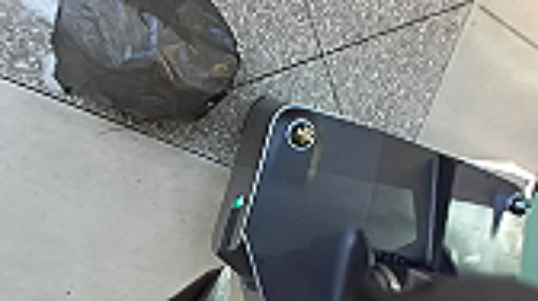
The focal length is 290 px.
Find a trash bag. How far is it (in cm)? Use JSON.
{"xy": [152, 62], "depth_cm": 49.0}
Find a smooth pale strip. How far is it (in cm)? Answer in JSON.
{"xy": [104, 193], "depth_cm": 70.2}
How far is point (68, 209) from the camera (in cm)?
68.7
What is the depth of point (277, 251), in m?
0.49
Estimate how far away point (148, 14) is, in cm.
49.3
